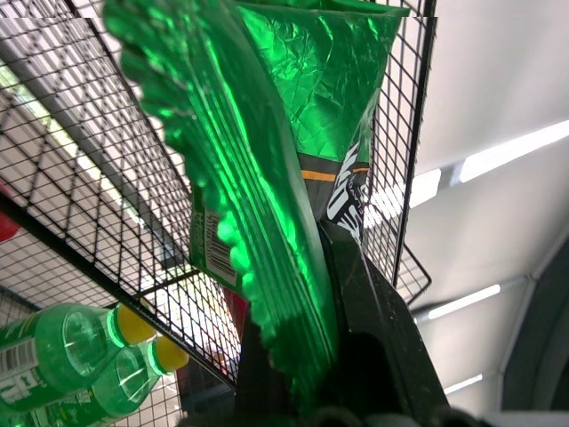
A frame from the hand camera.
Looking at pixel <230, 157> and pixel <86, 331>, the one further back is pixel <86, 331>.
Relative to the camera, pixel <420, 358> sits at a depth of 0.062 m.
The actual distance between pixel <129, 69> and pixel <420, 358> is close to 0.073 m.
The 3D distance between pixel <230, 157> and pixel <364, 412> comes to 0.051 m.
The range from the camera to pixel <289, 277> is 0.062 m.
The camera sees pixel <364, 412> at a depth of 0.061 m.
